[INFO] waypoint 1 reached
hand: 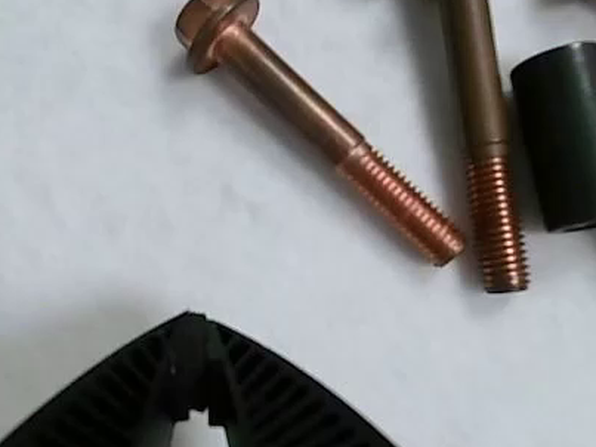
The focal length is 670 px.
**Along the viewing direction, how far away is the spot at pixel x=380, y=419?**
Estimated at 134mm.

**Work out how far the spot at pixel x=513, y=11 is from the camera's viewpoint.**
Maybe 148mm.

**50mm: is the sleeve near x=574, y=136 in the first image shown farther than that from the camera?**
yes

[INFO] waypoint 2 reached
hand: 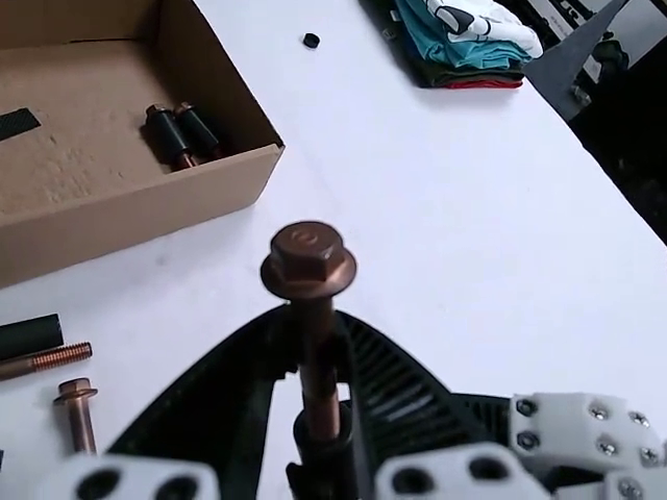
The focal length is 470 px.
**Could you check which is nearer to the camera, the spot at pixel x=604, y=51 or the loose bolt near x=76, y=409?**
Closer: the loose bolt near x=76, y=409

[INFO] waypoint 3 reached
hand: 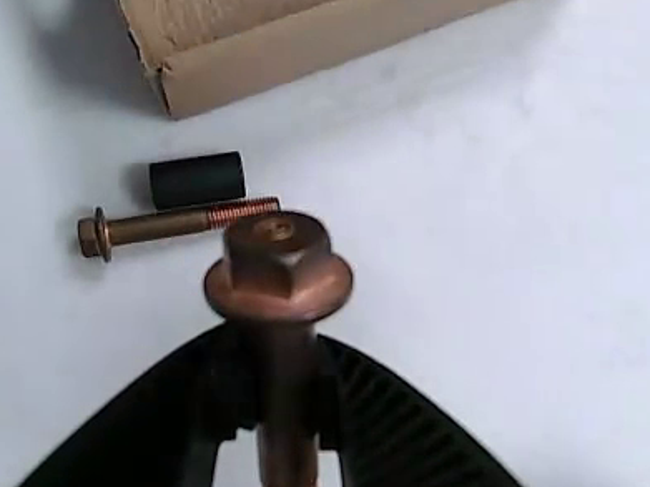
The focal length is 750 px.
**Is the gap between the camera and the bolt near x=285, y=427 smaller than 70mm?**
no

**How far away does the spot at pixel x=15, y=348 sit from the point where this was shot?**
About 272mm.

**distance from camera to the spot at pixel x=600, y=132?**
That's 313mm.

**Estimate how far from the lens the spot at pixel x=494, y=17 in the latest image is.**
Roughly 310mm.

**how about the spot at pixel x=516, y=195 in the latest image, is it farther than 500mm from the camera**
no

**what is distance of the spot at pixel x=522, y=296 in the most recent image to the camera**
Around 301mm.

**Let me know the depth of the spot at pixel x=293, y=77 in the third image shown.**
292mm from the camera.

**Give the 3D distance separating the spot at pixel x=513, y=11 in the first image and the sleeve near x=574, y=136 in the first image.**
The distance is about 35mm.

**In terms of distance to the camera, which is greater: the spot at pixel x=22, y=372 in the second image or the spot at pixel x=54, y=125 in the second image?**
The spot at pixel x=54, y=125 in the second image is deeper.

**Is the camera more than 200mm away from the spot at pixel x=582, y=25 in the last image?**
yes

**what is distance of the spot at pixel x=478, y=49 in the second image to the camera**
Depth: 519mm.

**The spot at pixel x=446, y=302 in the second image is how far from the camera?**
About 383mm.

